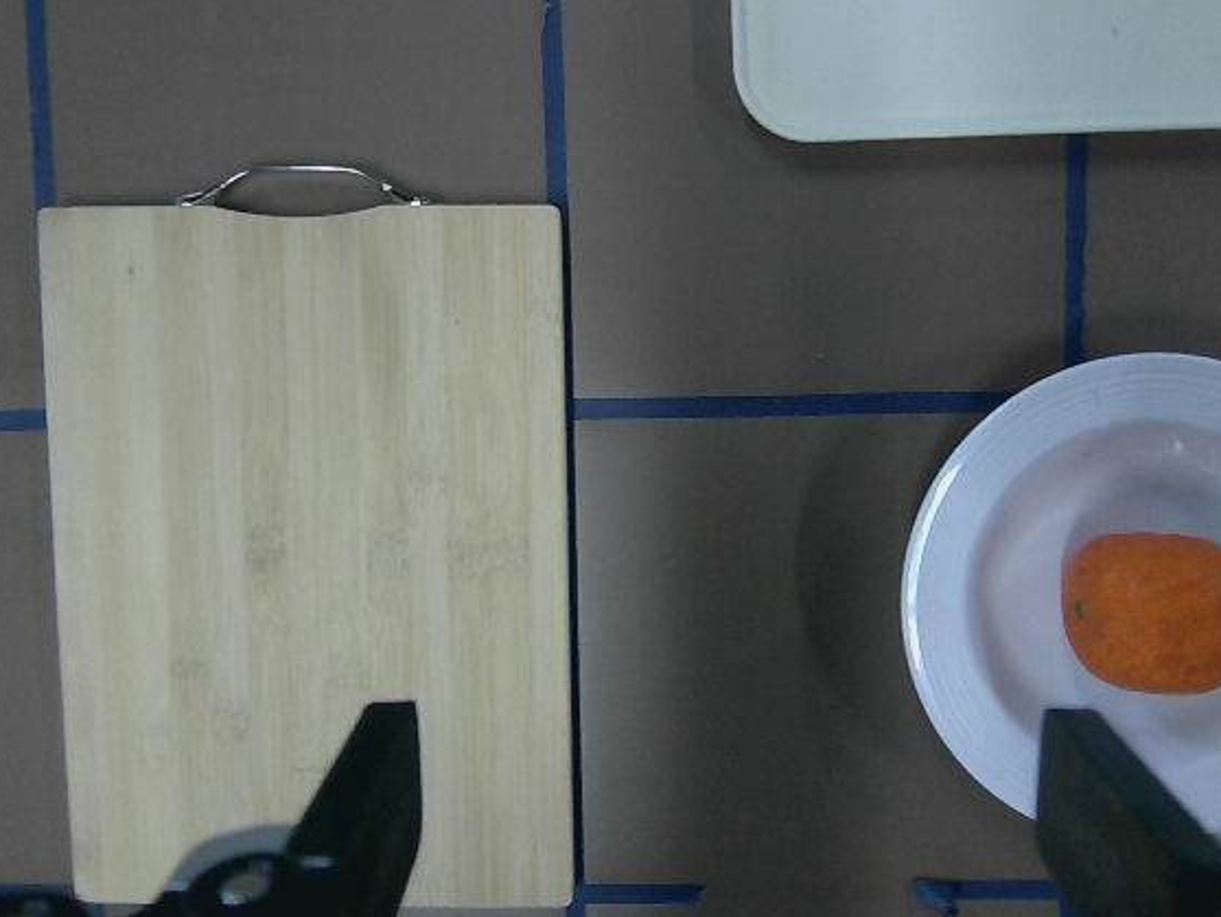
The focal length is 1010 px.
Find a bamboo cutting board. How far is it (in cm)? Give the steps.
Location: (305, 410)
Opposite edges: (56, 561), (568, 552)
Span in pixels = √((568 − 56)² + (561 − 552)²) = 512 px
True span ≈ 24.5 cm
Depth = focal length × true span / span in pixels = 1010 × 24.5 / 512 = 48.3 cm
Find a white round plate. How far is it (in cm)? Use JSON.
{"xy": [1141, 443], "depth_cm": 46.3}
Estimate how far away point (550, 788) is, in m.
0.485
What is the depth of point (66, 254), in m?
0.475
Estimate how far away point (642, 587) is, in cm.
48.7
